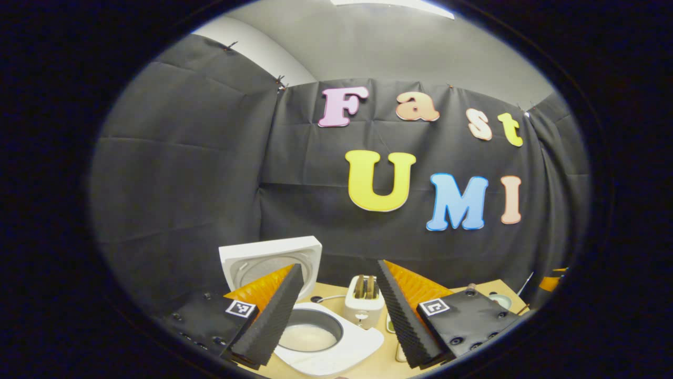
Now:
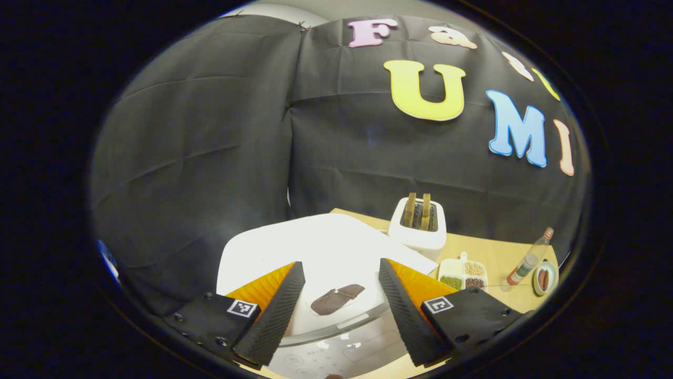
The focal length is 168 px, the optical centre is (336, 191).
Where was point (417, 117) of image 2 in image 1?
[367, 209]
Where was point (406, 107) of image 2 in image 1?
[359, 201]
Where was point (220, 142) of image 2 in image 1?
[197, 217]
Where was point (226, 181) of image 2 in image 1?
[203, 253]
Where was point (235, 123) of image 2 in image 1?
[210, 200]
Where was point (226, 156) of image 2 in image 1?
[203, 231]
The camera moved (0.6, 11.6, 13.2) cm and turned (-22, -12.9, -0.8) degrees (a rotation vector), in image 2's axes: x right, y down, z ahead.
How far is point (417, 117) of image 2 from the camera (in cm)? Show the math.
Match in image 1: (367, 209)
Lens distortion: too large to triangulate
Depth by eye ≈ 46.5 cm
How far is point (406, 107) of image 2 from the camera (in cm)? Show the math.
Match in image 1: (359, 201)
Lens distortion: too large to triangulate
Depth by eye ≈ 46.4 cm
